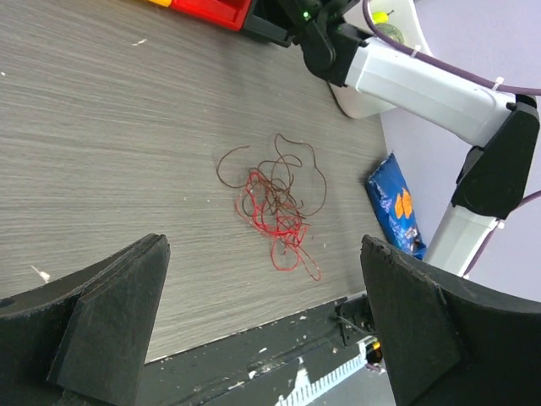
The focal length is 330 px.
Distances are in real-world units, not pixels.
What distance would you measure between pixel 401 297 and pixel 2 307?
10.6 cm

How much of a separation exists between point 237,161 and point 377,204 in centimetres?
39.1

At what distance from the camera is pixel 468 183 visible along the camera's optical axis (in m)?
0.37

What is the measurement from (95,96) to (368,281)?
0.35m

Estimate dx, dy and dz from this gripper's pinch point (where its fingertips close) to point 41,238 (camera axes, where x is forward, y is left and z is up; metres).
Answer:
(0.144, 0.202, -0.012)

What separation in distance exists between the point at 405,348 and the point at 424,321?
1.8 cm

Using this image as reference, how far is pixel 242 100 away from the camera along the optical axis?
1.700 ft

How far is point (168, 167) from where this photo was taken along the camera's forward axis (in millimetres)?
400

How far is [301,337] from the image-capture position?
0.50 m

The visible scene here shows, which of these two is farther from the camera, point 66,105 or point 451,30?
point 451,30

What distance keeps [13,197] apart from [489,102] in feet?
1.53

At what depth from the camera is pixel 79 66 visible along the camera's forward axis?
34.8 cm

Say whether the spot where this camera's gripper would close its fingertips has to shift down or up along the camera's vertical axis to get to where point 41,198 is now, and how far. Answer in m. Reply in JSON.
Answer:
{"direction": "up", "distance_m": 0.024}

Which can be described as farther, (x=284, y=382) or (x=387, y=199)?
(x=387, y=199)

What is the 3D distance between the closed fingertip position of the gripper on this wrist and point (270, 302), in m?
0.34

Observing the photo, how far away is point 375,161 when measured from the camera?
2.669 ft

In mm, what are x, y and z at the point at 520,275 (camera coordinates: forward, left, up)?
(729, -553, -157)

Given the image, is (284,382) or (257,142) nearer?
(284,382)

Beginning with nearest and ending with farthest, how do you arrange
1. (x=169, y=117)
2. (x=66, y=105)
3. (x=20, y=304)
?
(x=20, y=304)
(x=66, y=105)
(x=169, y=117)

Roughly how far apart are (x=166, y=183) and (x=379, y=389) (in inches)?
21.52

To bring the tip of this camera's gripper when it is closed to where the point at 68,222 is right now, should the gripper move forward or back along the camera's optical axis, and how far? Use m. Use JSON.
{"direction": "forward", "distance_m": 0.162}

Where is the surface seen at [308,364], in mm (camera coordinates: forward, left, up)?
(498, -57, -242)

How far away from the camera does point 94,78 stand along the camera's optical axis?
35.8 centimetres

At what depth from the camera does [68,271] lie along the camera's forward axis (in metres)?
0.30

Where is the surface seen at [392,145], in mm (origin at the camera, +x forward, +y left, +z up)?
(920, -337, 164)

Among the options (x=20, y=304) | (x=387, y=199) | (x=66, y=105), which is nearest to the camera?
(x=20, y=304)

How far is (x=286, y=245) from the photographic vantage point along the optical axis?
51.9 cm
